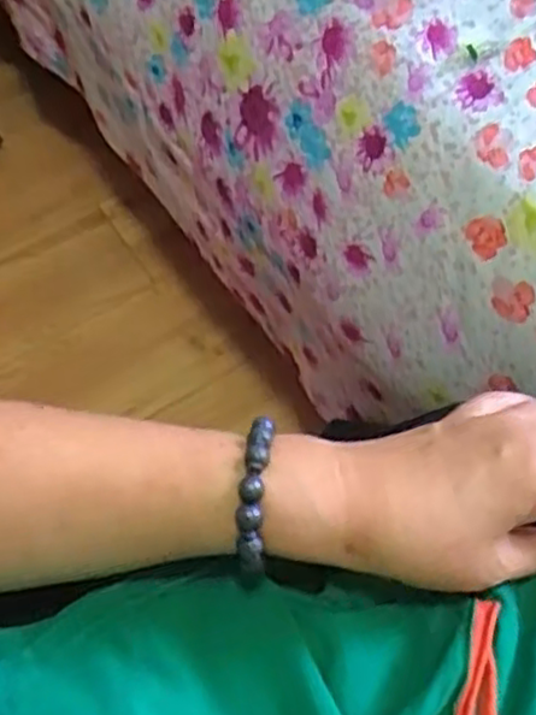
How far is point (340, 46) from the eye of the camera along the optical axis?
0.582 m

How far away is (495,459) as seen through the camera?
0.312 meters

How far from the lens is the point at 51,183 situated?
111.6 cm

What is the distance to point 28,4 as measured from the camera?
98.4 cm

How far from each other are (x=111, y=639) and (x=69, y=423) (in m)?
0.090

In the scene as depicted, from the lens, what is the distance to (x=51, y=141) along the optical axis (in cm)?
114.3

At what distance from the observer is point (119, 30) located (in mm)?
757

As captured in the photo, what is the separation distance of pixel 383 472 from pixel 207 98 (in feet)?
1.468

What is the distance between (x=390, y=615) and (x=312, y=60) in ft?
1.336

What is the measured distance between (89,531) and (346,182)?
0.344 m

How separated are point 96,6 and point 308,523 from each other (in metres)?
0.635

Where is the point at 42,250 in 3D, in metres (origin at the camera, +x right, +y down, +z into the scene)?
(-0.296, -0.140, 1.108)

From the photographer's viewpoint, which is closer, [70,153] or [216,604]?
[216,604]

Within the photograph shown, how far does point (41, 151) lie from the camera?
1143 mm

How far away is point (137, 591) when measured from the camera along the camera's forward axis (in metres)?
0.346

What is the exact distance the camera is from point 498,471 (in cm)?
30.8

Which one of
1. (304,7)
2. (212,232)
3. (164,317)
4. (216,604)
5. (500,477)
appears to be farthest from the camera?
(164,317)

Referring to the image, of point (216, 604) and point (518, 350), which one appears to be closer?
point (216, 604)

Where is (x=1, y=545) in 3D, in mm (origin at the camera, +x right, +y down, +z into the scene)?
(-100, 72, 316)

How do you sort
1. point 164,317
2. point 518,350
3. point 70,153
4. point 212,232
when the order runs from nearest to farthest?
point 518,350 → point 212,232 → point 164,317 → point 70,153

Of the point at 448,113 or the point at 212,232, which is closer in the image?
the point at 448,113

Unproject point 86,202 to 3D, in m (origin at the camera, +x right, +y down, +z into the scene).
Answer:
(-0.238, -0.202, 1.101)

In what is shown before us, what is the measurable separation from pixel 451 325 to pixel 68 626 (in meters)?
0.319
